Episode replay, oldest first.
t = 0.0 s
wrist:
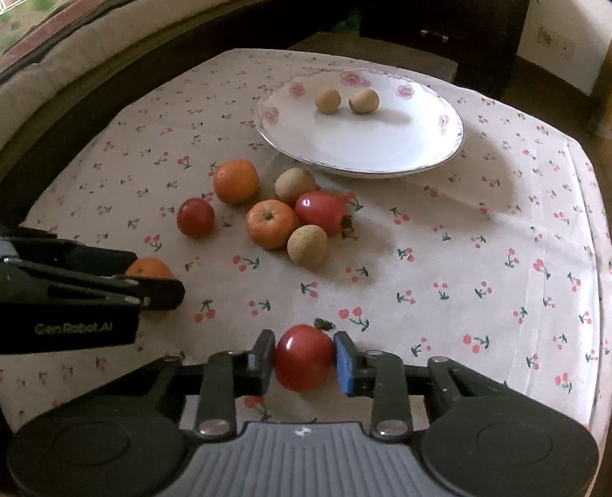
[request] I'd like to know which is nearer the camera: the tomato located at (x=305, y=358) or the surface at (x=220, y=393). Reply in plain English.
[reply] When the tomato located at (x=305, y=358) and the surface at (x=220, y=393) are compared by distance to the camera, the closer is the surface at (x=220, y=393).
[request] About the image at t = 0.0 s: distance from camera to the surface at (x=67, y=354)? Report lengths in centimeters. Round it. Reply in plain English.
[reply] The surface at (x=67, y=354) lies at roughly 17 cm from the camera.
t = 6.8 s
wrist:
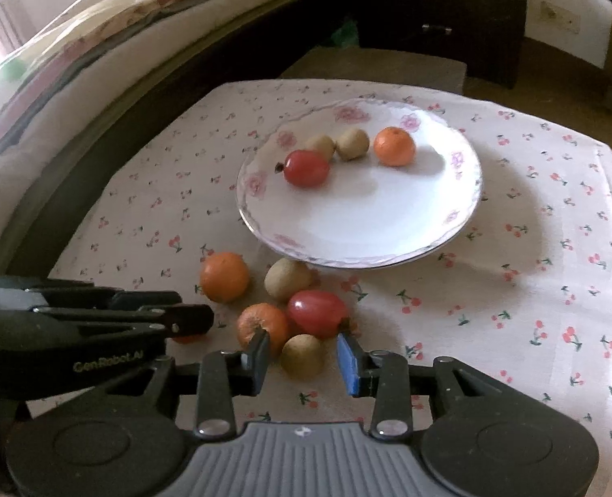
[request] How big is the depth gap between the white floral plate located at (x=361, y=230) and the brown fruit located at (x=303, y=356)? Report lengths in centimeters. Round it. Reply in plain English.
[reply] The difference in camera distance, the white floral plate located at (x=361, y=230) minus the brown fruit located at (x=303, y=356), is 6 cm.
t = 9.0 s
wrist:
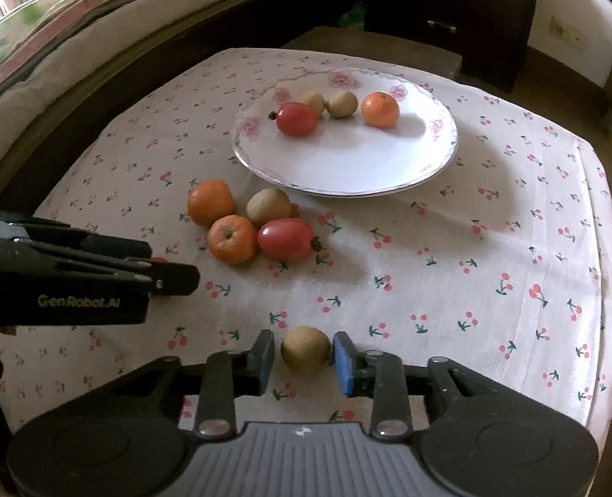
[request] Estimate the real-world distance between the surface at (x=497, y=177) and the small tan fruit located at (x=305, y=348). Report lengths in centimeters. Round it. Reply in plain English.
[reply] From the surface at (x=497, y=177) to the small tan fruit located at (x=305, y=348) it is 22 cm.
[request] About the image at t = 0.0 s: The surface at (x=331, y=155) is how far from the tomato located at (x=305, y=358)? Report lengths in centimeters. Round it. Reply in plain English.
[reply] The surface at (x=331, y=155) lies at a distance from the tomato located at (x=305, y=358) of about 18 cm.
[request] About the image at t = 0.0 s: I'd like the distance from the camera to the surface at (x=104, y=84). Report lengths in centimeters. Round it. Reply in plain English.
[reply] The distance between the lens and the surface at (x=104, y=84) is 30 cm.
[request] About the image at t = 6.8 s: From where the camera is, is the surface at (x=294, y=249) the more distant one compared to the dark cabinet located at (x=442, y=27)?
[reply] No.
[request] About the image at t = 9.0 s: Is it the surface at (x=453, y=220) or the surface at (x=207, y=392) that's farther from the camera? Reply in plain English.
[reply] Of the surface at (x=453, y=220) and the surface at (x=207, y=392), the more distant from the viewpoint is the surface at (x=453, y=220).
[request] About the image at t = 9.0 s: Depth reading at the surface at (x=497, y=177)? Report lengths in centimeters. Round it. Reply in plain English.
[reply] The surface at (x=497, y=177) appears at a camera distance of 22 cm.
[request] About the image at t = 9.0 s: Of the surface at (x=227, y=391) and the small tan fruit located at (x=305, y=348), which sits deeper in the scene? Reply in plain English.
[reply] Of the surface at (x=227, y=391) and the small tan fruit located at (x=305, y=348), the camera is farther from the small tan fruit located at (x=305, y=348).
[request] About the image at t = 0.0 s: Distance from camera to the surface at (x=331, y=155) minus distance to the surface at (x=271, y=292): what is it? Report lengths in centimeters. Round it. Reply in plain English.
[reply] The range offset of the surface at (x=331, y=155) beyond the surface at (x=271, y=292) is 6 cm.
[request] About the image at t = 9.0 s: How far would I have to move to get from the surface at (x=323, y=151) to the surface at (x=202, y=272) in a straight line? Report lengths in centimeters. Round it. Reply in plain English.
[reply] A string stretched from the surface at (x=323, y=151) to the surface at (x=202, y=272) would measure 14 cm.
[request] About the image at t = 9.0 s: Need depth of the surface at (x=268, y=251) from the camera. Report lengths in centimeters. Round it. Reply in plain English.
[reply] The surface at (x=268, y=251) lies at roughly 19 cm from the camera.
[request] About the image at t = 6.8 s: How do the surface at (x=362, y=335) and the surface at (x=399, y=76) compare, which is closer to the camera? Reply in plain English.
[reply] Comparing the surface at (x=362, y=335) with the surface at (x=399, y=76), the nearer to the camera is the surface at (x=362, y=335).
